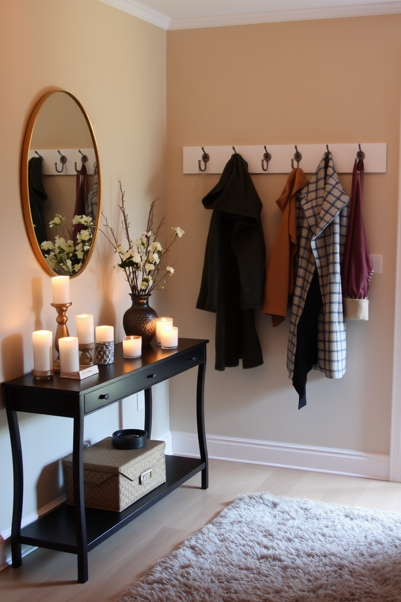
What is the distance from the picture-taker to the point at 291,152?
3.83 metres

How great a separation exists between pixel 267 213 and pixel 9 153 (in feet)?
5.06

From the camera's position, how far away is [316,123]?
379 cm

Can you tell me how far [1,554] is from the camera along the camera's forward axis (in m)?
2.85

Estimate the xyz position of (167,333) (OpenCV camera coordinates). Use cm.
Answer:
(-16, 15, 344)

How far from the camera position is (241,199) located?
379 centimetres

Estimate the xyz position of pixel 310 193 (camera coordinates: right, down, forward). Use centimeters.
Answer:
(56, -54, 370)

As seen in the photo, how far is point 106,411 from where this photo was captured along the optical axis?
3.55m

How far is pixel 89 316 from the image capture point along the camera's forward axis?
3.04 meters

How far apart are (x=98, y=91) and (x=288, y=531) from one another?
7.06ft

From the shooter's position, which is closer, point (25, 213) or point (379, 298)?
point (25, 213)

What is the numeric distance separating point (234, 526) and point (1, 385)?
1190 mm

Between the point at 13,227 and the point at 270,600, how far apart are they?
1.69 meters

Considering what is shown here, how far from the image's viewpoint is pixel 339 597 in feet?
8.38

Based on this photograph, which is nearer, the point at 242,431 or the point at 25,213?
the point at 25,213

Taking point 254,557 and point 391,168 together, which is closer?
point 254,557

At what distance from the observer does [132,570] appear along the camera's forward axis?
9.31ft

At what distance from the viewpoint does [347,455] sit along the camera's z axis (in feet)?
12.8

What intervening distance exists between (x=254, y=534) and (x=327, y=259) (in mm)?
1377

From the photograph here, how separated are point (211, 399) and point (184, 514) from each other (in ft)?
2.95

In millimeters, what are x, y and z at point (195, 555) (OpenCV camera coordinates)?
(-19, 1024, 2900)
